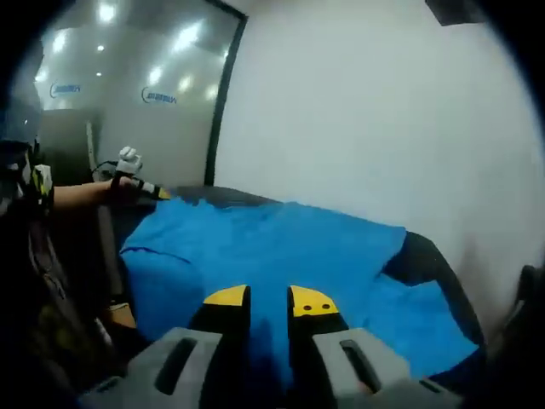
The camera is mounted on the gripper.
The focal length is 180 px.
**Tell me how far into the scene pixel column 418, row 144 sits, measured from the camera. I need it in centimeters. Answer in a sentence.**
From the viewpoint of this photo, pixel column 418, row 144 is 28.9 centimetres away.

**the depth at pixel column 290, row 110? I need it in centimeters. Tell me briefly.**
Pixel column 290, row 110 is at a depth of 52.1 centimetres.

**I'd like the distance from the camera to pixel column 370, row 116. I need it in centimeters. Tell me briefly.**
The depth of pixel column 370, row 116 is 36.4 centimetres.

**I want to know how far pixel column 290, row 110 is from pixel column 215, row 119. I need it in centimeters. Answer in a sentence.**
From pixel column 290, row 110 to pixel column 215, row 119 it is 45.4 centimetres.

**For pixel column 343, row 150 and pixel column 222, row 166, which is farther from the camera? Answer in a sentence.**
For pixel column 343, row 150 versus pixel column 222, row 166, the deeper object is pixel column 222, row 166.

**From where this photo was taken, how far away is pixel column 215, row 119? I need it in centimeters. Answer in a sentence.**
Pixel column 215, row 119 has a depth from the camera of 79.3 centimetres.

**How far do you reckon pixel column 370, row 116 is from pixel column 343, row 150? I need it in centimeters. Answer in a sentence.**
The real-world distance between pixel column 370, row 116 and pixel column 343, row 150 is approximately 11.9 centimetres.

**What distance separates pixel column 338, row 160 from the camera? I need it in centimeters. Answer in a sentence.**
Pixel column 338, row 160 lies at roughly 43.6 centimetres from the camera.

